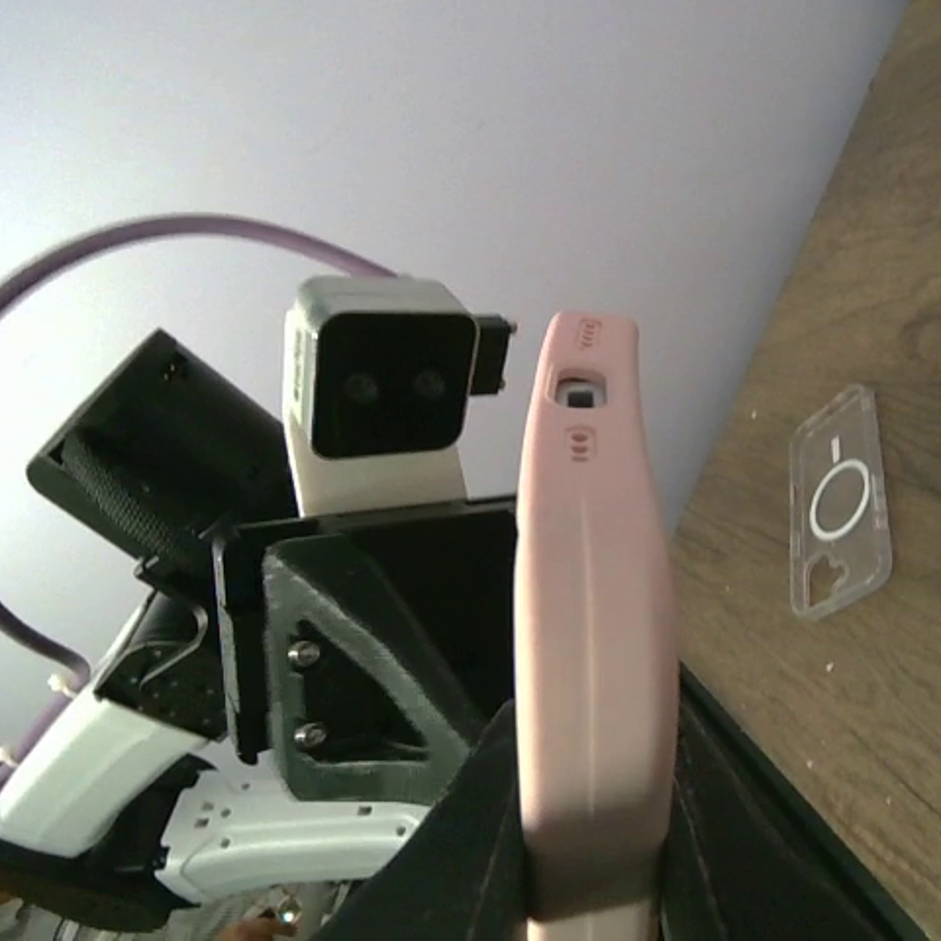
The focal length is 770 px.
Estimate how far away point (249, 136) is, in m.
0.627
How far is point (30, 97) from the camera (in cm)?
58.6
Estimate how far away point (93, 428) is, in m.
0.232
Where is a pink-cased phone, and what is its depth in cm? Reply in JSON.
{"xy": [596, 612], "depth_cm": 7.1}
